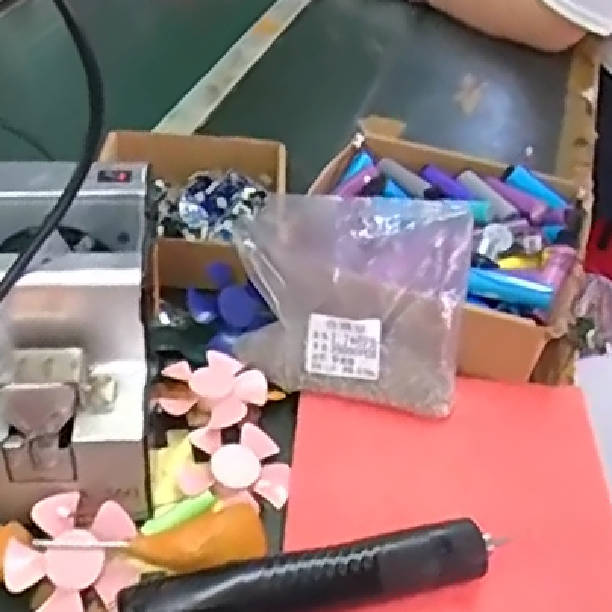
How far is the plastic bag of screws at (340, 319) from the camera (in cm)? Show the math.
Opposite edges: (234, 243), (472, 243)
Physical size ≈ 16.5 cm
Apparent size = 472 - 234 = 238 px
Focal length ≈ 840 px
Depth = focal length * physical size / apparent size = 840 * 16.5 / 238 = 58.2 cm
